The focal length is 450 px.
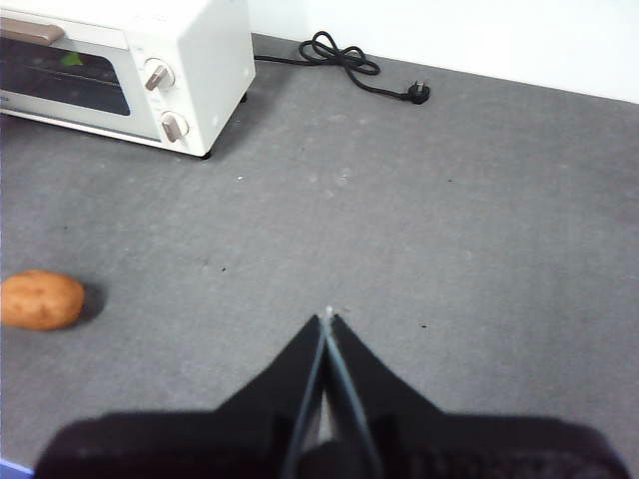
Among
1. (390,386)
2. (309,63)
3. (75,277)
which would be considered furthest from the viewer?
(309,63)

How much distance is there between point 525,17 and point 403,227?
0.425 metres

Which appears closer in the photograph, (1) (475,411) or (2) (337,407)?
(2) (337,407)

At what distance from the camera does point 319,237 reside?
591 millimetres

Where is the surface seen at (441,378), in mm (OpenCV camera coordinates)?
(123, 151, 484)

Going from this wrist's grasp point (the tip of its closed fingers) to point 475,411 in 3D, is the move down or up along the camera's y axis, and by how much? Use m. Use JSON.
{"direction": "down", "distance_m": 0.153}

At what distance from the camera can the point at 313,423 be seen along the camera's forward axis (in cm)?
10.4

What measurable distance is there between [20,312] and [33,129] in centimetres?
36.1

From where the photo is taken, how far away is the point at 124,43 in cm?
50.8

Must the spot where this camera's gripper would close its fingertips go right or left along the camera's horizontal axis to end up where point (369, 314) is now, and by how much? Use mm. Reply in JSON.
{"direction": "right", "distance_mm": 50}

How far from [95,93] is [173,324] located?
0.331 meters

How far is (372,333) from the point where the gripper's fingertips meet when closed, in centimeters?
39.1

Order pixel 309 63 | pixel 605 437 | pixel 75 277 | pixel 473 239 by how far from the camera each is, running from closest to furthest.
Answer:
1. pixel 605 437
2. pixel 75 277
3. pixel 473 239
4. pixel 309 63

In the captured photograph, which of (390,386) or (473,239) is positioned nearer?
(390,386)

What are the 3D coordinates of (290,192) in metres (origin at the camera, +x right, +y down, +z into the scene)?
(-0.053, -0.065, 0.637)

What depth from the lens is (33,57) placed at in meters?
0.578

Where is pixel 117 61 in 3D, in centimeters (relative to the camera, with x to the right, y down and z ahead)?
(-24.7, -20.8, 53.2)

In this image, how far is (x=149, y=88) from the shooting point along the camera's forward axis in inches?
20.81

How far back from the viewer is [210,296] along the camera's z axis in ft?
1.741

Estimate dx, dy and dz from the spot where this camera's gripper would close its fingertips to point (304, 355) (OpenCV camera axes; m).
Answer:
(-0.005, 0.001, -0.033)

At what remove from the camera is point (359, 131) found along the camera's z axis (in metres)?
0.723

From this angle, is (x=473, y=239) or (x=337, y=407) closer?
(x=337, y=407)

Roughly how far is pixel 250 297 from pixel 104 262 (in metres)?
0.186

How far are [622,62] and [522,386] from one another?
23.28 inches

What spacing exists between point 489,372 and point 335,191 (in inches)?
12.18

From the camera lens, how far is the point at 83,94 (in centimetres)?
60.5

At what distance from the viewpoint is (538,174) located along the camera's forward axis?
2.229 ft
